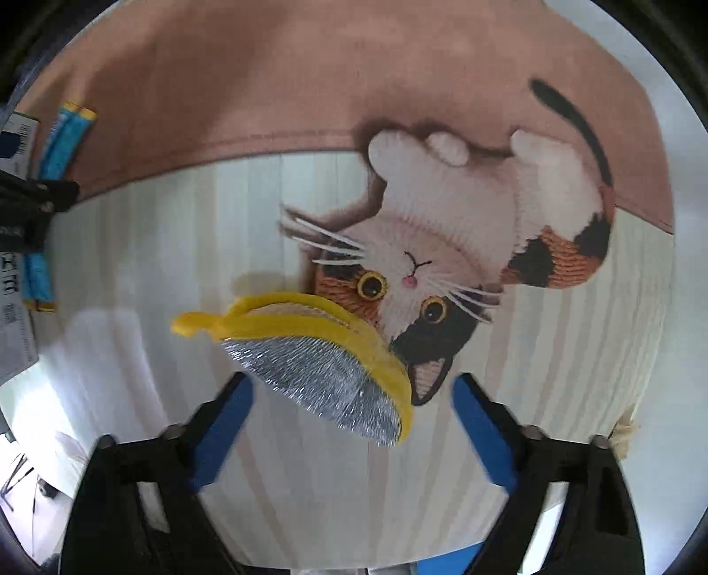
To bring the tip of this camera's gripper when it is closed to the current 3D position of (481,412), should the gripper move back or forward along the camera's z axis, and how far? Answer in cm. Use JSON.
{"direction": "back", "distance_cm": 4.7}

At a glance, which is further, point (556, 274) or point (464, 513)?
point (464, 513)

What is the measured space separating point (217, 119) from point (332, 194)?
0.084 meters

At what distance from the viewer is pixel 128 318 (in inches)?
5.43

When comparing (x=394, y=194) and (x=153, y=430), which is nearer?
(x=394, y=194)

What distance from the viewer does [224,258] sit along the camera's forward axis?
0.136 m

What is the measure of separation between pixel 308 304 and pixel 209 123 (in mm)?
121

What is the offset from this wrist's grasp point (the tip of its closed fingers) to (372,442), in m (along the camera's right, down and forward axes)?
(0.014, 0.065, 0.045)

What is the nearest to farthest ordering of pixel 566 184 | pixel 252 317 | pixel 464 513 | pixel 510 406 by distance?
pixel 252 317 < pixel 566 184 < pixel 510 406 < pixel 464 513

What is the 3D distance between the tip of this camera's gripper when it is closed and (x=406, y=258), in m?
0.067

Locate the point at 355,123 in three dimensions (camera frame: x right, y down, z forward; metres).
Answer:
(0.002, -0.095, 0.125)

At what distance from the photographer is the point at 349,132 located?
126 mm

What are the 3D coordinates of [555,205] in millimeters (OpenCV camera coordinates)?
(144, -67, 144)

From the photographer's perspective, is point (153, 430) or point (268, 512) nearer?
point (153, 430)

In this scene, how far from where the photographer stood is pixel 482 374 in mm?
169

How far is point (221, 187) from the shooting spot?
0.416 ft

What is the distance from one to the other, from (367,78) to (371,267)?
0.113 metres

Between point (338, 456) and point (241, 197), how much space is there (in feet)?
0.594

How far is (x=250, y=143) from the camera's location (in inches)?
4.83

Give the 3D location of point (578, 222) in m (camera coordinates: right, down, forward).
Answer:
(0.174, -0.059, 0.149)

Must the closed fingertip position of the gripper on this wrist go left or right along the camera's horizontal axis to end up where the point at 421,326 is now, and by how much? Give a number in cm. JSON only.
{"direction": "right", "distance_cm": 4.0}

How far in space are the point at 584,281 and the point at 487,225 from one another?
113 mm

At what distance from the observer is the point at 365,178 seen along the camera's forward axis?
133 mm

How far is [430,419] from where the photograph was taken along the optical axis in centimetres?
17.4

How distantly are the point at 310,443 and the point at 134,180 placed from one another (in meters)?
0.211

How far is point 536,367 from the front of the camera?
0.569 ft

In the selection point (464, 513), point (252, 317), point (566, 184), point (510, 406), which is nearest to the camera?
point (252, 317)
